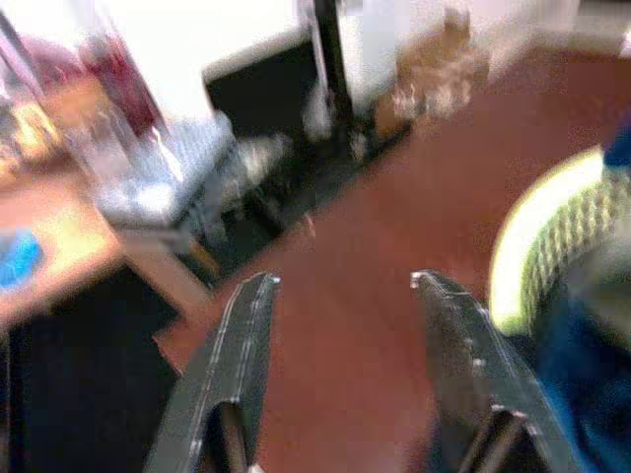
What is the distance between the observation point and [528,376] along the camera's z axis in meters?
0.071

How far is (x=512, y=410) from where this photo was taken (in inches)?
2.52

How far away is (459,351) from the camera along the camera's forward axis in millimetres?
78

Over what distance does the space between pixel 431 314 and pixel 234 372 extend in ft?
0.167

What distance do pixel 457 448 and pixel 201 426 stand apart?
0.049 meters

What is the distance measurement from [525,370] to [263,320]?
2.00 inches

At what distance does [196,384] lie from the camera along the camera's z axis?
70 millimetres

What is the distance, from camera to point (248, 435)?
7.1cm

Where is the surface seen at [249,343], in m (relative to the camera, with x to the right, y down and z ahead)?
(-0.013, 0.021, 0.077)

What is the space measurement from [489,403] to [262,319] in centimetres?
4.5

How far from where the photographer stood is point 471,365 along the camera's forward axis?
7.3 cm

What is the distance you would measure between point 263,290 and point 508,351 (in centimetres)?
5.3

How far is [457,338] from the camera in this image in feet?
0.261

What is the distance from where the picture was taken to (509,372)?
70 mm

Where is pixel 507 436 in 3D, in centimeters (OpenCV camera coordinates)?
(3.1, 3.2, 6.5)

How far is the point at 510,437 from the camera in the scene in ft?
0.213

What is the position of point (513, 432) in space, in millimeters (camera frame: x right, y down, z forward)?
(31, 31, 64)
